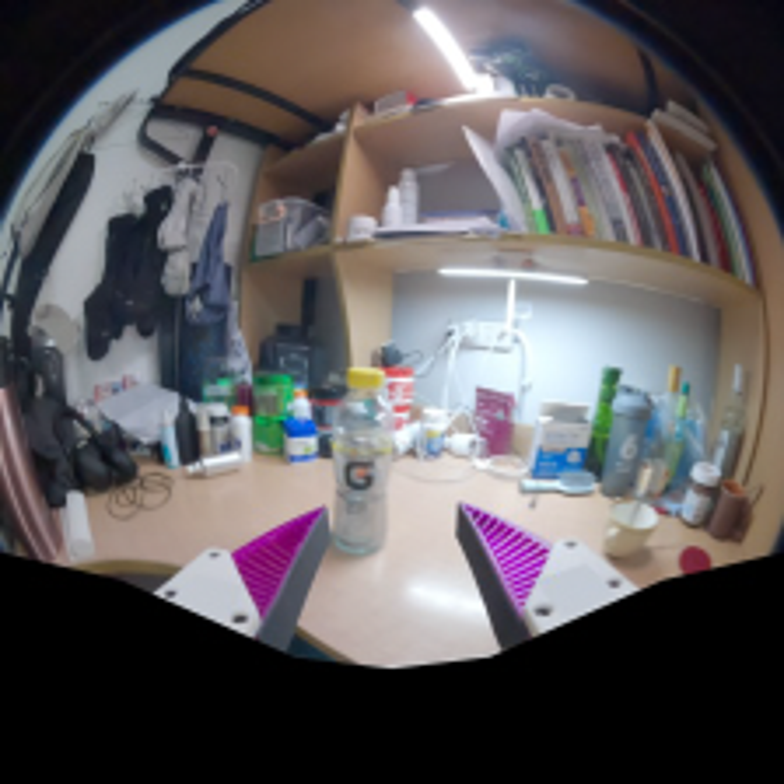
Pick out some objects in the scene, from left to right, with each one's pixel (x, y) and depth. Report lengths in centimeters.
1. green container: [267, 432], 62.7 cm
2. green container: [271, 390], 60.7 cm
3. clear plastic bottle: [362, 428], 32.7 cm
4. white mug: [362, 225], 57.9 cm
5. book: [537, 155], 40.6 cm
6. book: [540, 218], 45.8 cm
7. blue and white box: [561, 439], 57.3 cm
8. book: [568, 166], 38.4 cm
9. book: [572, 218], 41.1 cm
10. book: [589, 187], 38.3 cm
11. green glass bottle: [610, 376], 54.5 cm
12. gray shaker bottle: [631, 407], 44.6 cm

